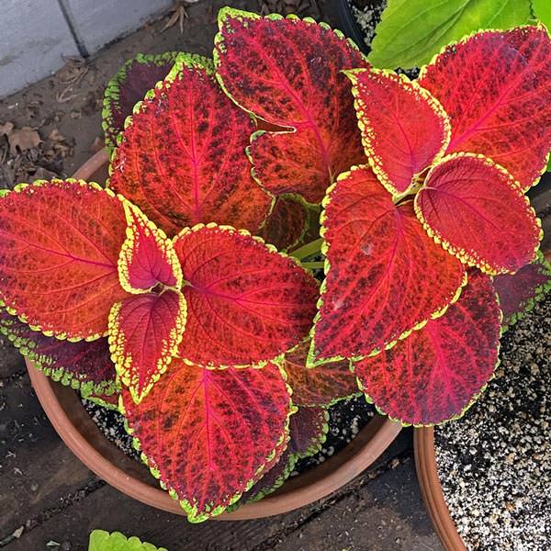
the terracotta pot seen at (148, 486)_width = 30.7 cm
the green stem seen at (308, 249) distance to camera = 77.5 cm
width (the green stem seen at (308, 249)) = 0.9 cm
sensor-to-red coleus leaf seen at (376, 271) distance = 65.7 cm
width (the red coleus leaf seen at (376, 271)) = 10.9 cm
